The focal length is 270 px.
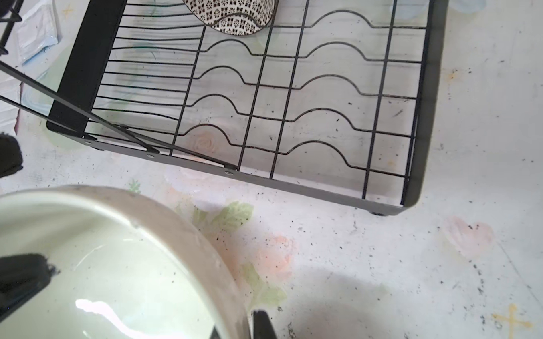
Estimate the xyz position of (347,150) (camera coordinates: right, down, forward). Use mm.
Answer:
(77, -18, 294)

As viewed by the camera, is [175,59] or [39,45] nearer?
[175,59]

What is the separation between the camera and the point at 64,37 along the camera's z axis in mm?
435

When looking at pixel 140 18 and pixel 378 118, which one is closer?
pixel 378 118

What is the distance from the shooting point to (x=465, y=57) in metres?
0.295

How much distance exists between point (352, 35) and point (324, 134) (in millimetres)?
108

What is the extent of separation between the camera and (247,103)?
1.072 feet

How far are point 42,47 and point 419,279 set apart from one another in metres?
0.638

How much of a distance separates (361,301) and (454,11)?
294 millimetres

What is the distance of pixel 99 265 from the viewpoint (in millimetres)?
116

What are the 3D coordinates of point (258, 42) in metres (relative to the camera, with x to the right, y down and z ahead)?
(-0.018, -0.147, 0.335)

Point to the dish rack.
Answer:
(433, 43)

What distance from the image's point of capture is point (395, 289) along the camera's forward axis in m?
0.260

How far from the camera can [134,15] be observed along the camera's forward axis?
40.3 cm

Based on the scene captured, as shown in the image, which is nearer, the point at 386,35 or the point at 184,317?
the point at 184,317

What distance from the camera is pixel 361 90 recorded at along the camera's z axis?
30.2 centimetres

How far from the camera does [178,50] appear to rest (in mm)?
366

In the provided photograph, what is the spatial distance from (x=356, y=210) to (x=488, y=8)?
235mm
